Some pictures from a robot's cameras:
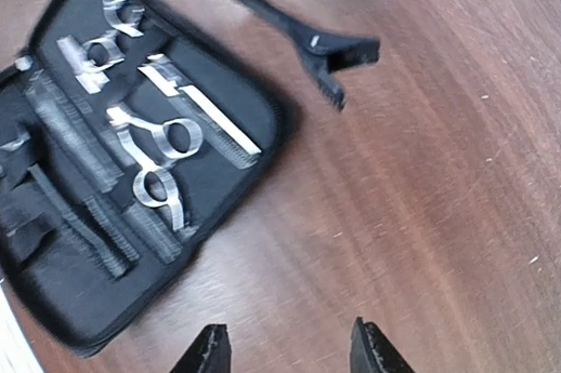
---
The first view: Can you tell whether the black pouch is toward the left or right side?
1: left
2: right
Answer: 1
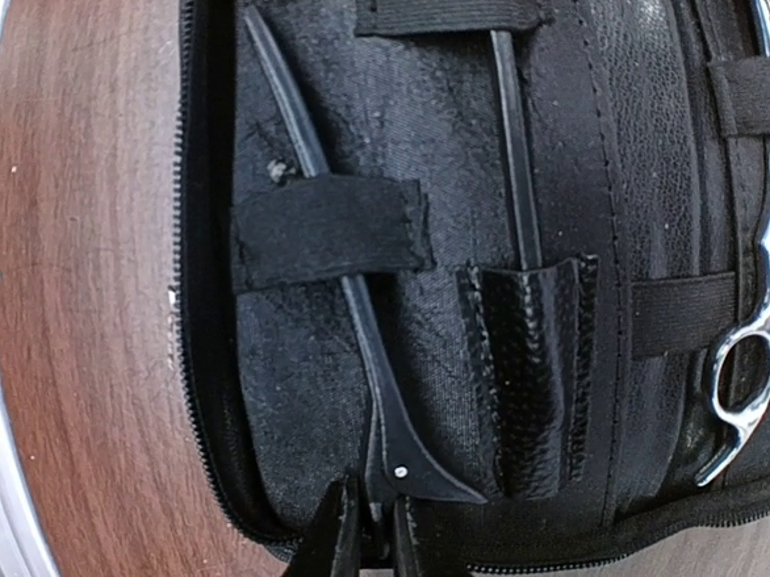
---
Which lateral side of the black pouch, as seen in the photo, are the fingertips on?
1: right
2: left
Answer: 2
